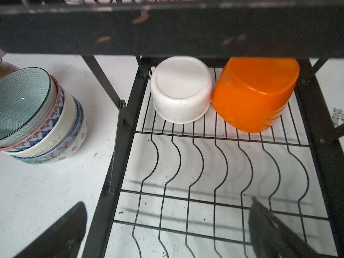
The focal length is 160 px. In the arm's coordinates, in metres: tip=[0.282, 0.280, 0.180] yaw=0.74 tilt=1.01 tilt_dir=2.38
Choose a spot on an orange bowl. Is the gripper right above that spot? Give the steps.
Orange bowl: pixel (253, 94)
Going straight down, the gripper lands at: (178, 216)
Error right in the image ≈ 0.105 m
Error up in the image ≈ 0.124 m
Image right, in the arm's axes = (cos(yaw), sin(yaw)) = (cos(0.74), sin(0.74)) = (0.738, 0.674)
Image up, in the arm's axes = (-sin(yaw), cos(yaw)) = (-0.674, 0.738)
Move = error right · image right + error up · image up = 0.105 · (0.738, 0.674) + 0.124 · (-0.674, 0.738) = (-0.006, 0.162) m
Target = tip + move = (0.282, 0.280) + (-0.006, 0.162) = (0.276, 0.442) m
Length of the move = √((-0.006)² + 0.162²) = 0.162 m
Lined up (within 0.02 m)? 0.162 ≥ 0.02, so no
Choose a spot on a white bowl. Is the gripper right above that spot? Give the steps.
White bowl: pixel (181, 89)
Going straight down, the gripper lands at: (178, 216)
Error right in the image ≈ 0.013 m
Error up in the image ≈ 0.156 m
Image right, in the arm's axes = (cos(yaw), sin(yaw)) = (cos(0.74), sin(0.74)) = (0.738, 0.674)
Image up, in the arm's axes = (-sin(yaw), cos(yaw)) = (-0.674, 0.738)
Move = error right · image right + error up · image up = 0.013 · (0.738, 0.674) + 0.156 · (-0.674, 0.738) = (-0.096, 0.124) m
Target = tip + move = (0.282, 0.280) + (-0.096, 0.124) = (0.186, 0.404) m
Length of the move = √((-0.096)² + 0.124²) = 0.157 m
Lined up (within 0.02 m)? 0.157 ≥ 0.02, so no
